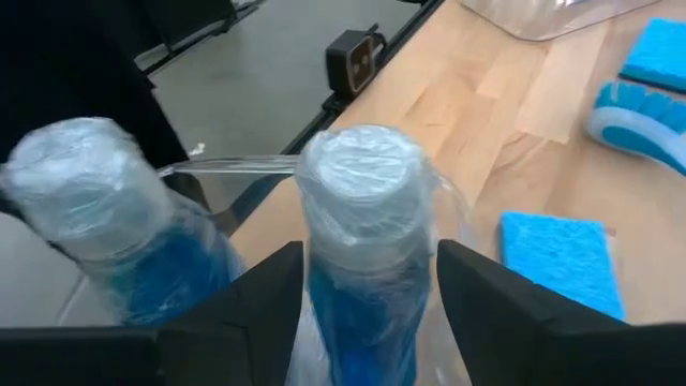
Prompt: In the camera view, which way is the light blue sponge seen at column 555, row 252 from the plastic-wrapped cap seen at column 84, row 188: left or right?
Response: right

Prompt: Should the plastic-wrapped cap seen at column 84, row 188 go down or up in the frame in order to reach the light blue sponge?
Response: down

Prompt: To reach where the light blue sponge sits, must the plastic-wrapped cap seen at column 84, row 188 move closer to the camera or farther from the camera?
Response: farther

